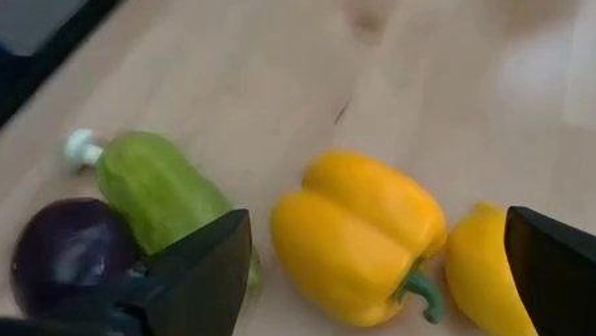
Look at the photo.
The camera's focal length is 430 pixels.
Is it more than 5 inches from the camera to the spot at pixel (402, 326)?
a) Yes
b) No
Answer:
a
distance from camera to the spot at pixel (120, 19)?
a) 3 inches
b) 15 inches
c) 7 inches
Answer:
b
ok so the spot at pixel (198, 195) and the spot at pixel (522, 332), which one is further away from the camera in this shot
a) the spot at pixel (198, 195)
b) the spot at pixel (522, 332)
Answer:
a
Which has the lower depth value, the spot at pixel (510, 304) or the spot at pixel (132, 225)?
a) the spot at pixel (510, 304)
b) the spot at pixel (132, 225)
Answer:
a
